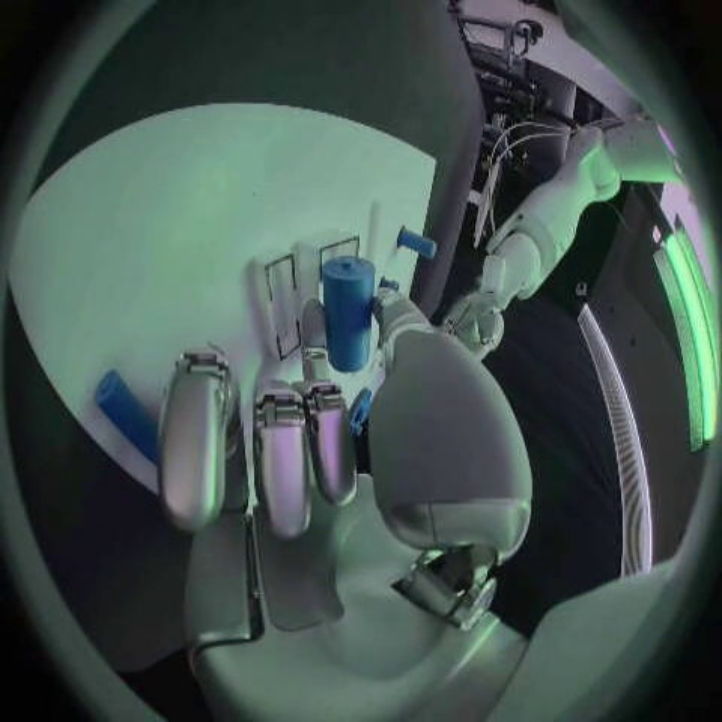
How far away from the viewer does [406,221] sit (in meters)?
0.23

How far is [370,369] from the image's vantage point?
33.3cm

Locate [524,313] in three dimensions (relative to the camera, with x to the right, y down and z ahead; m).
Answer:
(1.497, -0.333, 1.430)

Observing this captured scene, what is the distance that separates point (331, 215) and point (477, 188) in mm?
1615

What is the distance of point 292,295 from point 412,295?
0.32 meters

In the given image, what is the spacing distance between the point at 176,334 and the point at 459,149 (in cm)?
49.4

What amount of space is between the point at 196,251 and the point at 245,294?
0.04m

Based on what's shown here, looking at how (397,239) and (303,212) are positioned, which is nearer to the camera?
(303,212)

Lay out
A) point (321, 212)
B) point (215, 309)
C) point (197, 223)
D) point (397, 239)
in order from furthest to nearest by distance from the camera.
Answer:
point (397, 239) → point (321, 212) → point (215, 309) → point (197, 223)

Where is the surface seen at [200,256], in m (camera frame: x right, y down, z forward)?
(-0.074, -0.039, 0.075)

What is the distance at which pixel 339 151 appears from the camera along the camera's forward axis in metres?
0.11

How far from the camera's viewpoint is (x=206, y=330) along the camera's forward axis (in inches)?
3.59

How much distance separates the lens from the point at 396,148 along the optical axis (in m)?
0.15

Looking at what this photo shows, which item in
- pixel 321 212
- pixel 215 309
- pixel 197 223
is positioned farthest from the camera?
pixel 321 212

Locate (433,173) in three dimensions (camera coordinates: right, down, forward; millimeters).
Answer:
(117, -226, 245)

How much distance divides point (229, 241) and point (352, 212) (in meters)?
0.10

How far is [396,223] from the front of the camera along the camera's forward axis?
21.2cm

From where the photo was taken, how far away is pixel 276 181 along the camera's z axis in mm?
90

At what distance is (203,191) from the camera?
0.06 metres

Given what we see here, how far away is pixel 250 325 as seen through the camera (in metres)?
0.12

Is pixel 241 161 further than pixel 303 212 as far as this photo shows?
No

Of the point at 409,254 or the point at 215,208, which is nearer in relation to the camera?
the point at 215,208

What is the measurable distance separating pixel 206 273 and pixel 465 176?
0.59 metres
